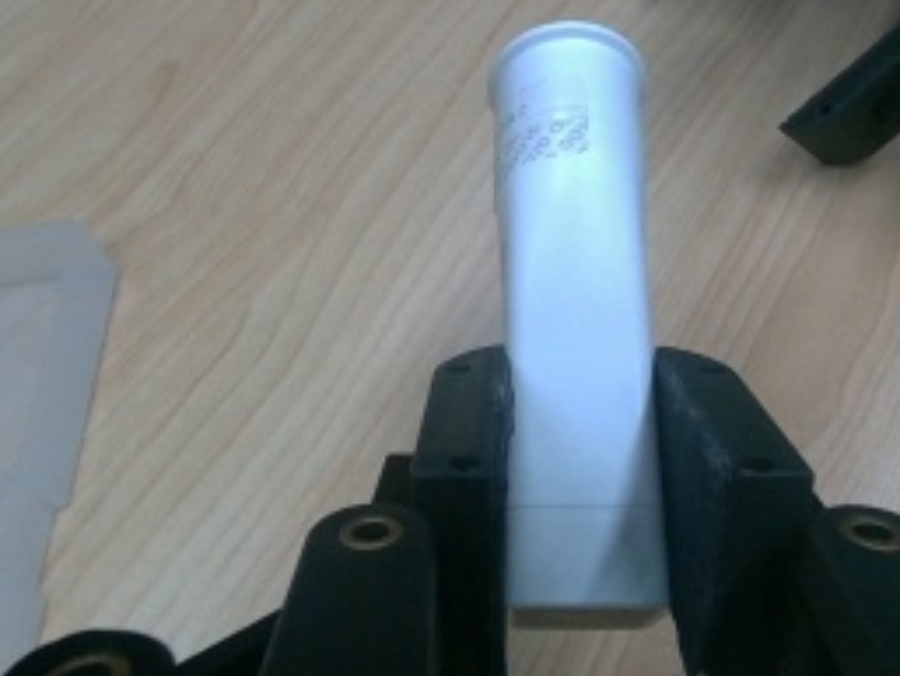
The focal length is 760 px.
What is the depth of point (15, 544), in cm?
17.7
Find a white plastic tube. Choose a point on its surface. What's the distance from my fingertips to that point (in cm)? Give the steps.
Where the fingertips would meet: at (572, 439), depth ≈ 11.4 cm
White plastic tube: at (586, 558), depth ≈ 9.1 cm
Ahead = object depth - fingertip depth = 9.1 - 11.4 = -2.3 cm
Right of the fingertips ≈ 0.0 cm
Down from the fingertips ≈ 1.3 cm
Straight-line distance = √(ahead² + right² + down²) = √((-2.3)² + 0.0² + 1.3²) = 2.6 cm
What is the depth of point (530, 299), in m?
0.105
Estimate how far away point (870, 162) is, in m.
0.199
